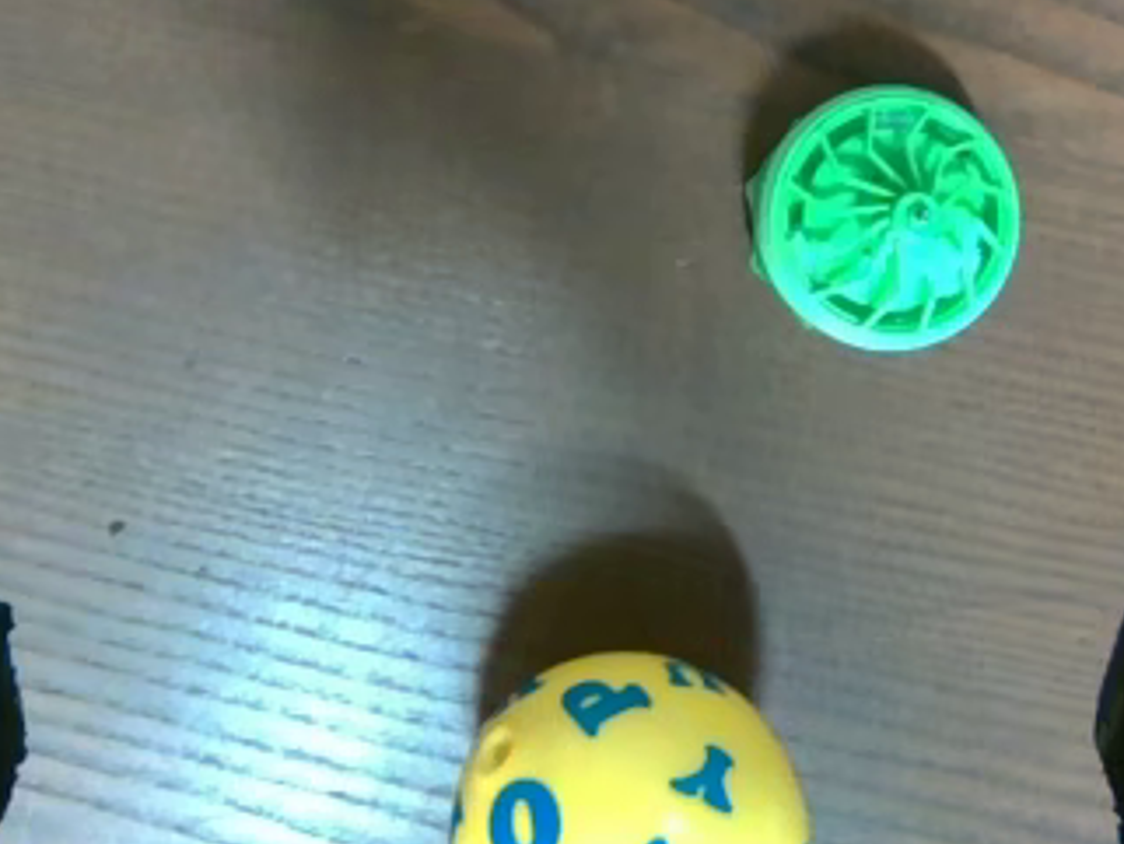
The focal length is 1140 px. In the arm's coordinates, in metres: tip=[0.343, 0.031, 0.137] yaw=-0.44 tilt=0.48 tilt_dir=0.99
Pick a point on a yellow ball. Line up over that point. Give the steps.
Yellow ball: pixel (625, 786)
Spot straight below the gripper: (491, 432)
Error right in the image ≈ 0.021 m
Error up in the image ≈ -0.052 m
Image right, in the arm's axes = (cos(yaw), sin(yaw)) = (cos(-0.44), sin(-0.44)) = (0.905, -0.426)
Image up, in the arm's axes = (-sin(yaw), cos(yaw)) = (0.426, 0.905)
Move = error right × image right + error up × image up = 0.021 × (0.905, -0.426) + (-0.052) × (0.426, 0.905) = (-0.003, -0.056) m
Goal = tip + move = (0.343, 0.031) + (-0.003, -0.056) = (0.340, -0.025) m
Length of the move = √((-0.003)² + (-0.056)²) = 0.056 m
Lined up to begin with (within 0.02 m)? 0.056 ≥ 0.02, so no
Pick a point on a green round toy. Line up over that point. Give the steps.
Green round toy: pixel (880, 194)
Spot straight below the gripper: (491, 432)
Error right in the image ≈ 0.075 m
Error up in the image ≈ 0.050 m
Image right, in the arm's axes = (cos(yaw), sin(yaw)) = (cos(-0.44), sin(-0.44)) = (0.905, -0.426)
Image up, in the arm's axes = (-sin(yaw), cos(yaw)) = (0.426, 0.905)
Move = error right × image right + error up × image up = 0.075 × (0.905, -0.426) + 0.050 × (0.426, 0.905) = (0.089, 0.013) m
Goal = tip + move = (0.343, 0.031) + (0.089, 0.013) = (0.432, 0.044) m
Length of the move = √(0.089² + 0.013²) = 0.090 m
Lined up to begin with (within 0.02 m)? 0.090 ≥ 0.02, so no
